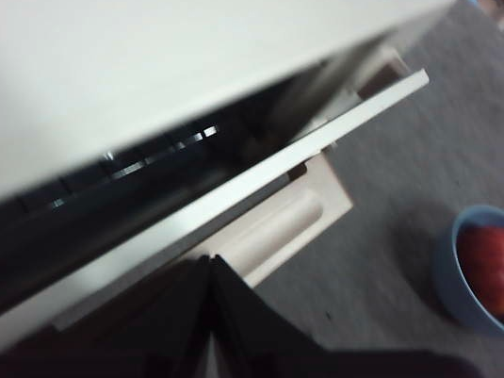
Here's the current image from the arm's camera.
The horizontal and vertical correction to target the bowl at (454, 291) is 21 cm right and 14 cm down.
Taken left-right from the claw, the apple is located 23 cm right.
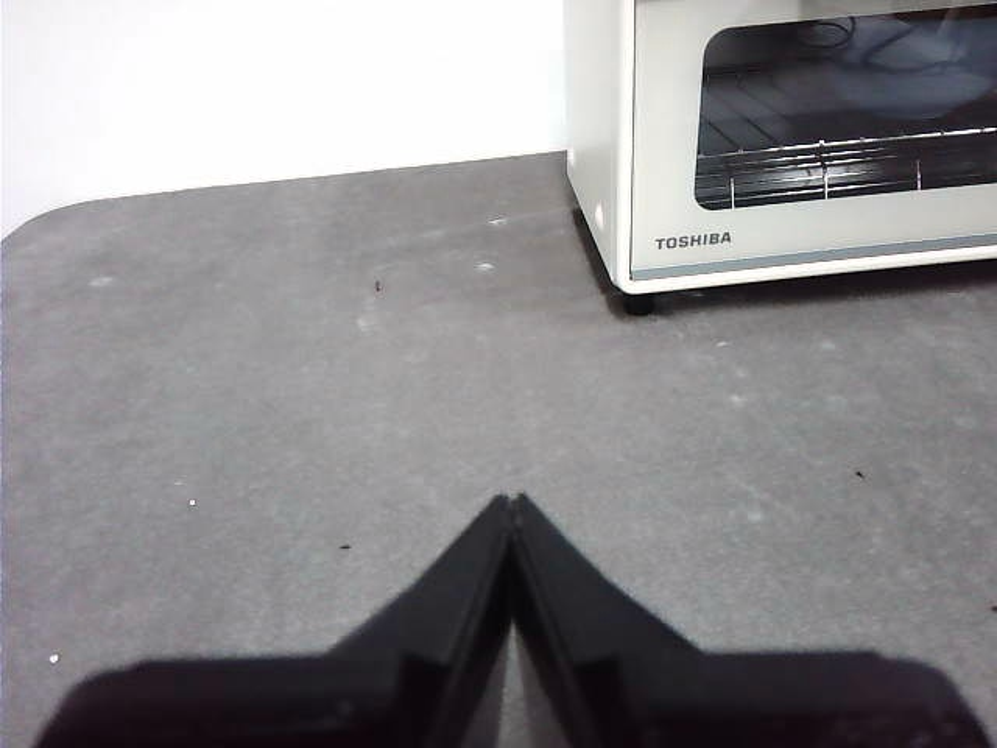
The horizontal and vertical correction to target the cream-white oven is 16 cm right and 5 cm up.
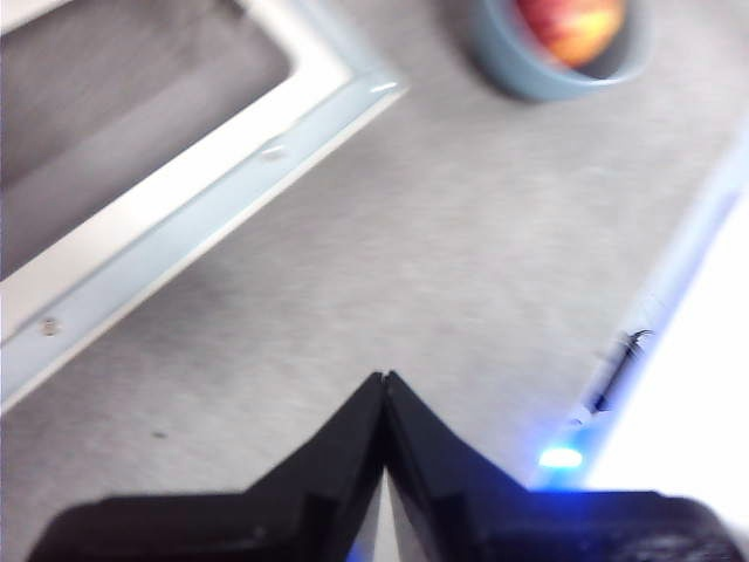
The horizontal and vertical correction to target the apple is 12 cm right and 10 cm up.
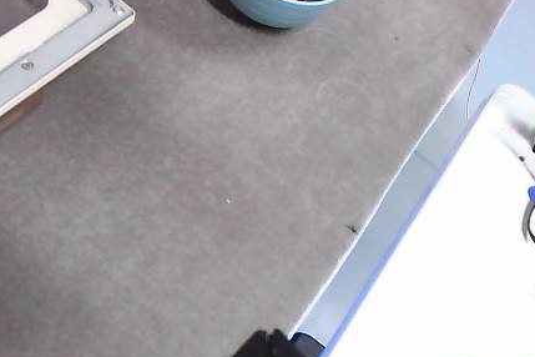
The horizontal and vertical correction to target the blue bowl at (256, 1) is 1 cm left and 9 cm up.
